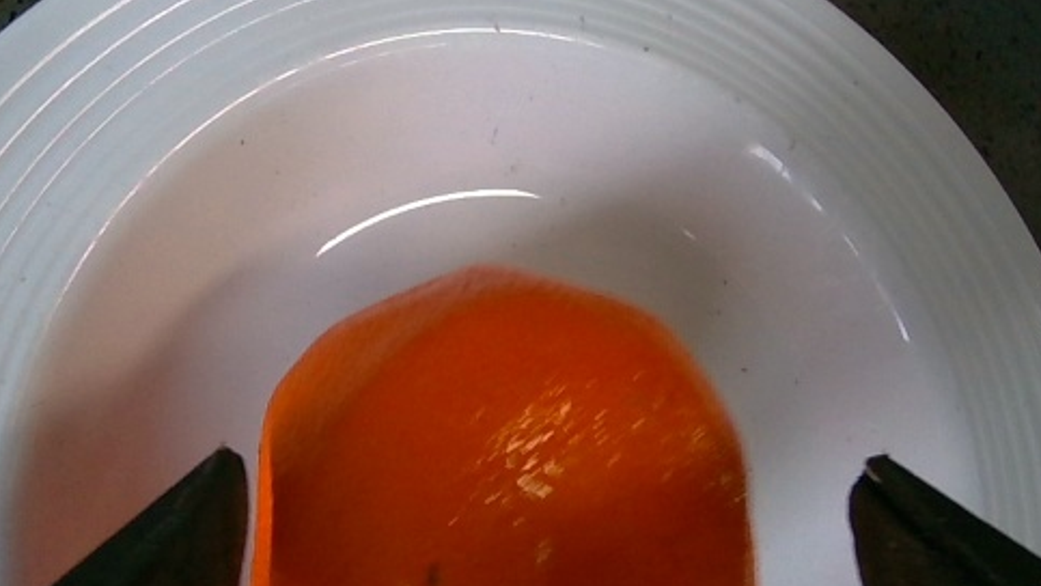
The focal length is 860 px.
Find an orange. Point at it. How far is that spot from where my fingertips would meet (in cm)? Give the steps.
Where the fingertips would meet: pixel (539, 480), depth ≈ 10.2 cm
Orange: pixel (501, 576), depth ≈ 9.6 cm
Forward = object depth - fingertip depth = 9.6 - 10.2 = -0.6 cm
Right of the fingertips ≈ -0.5 cm
Down from the fingertips ≈ 1.0 cm
Total distance = √(forward² + right² + down²) = √((-0.6)² + (-0.5)² + 1.0²) = 1.3 cm
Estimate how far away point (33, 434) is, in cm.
12.2
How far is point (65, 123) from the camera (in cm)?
12.6
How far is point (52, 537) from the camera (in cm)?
12.1
